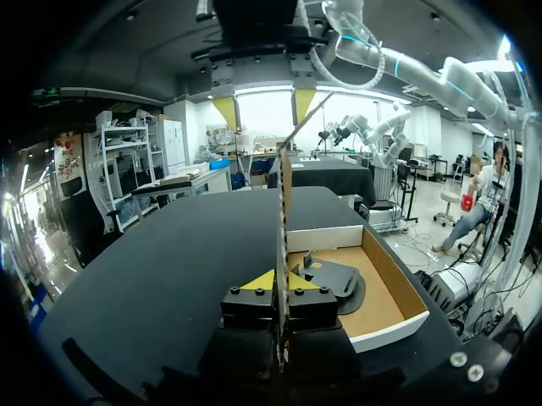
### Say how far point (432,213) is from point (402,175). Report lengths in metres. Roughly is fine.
Best guess: 0.8 m.

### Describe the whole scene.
A gripper with yellow-tipped black fingers is over a dark table, with a thin upright piece between the fingers. Beside it on the table is an open shallow cardboard box with white sides, holding a dark grey object. Behind are a bright lab with shelves, workbenches and white robot arms, and a person sitting on the right.

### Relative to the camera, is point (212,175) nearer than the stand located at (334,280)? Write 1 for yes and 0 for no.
0

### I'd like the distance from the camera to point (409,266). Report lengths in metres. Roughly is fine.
Roughly 1.2 m.

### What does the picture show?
A wide-angle view of a robot gripper at a dark table with an open cardboard box, in a lab with robot arms in the background.

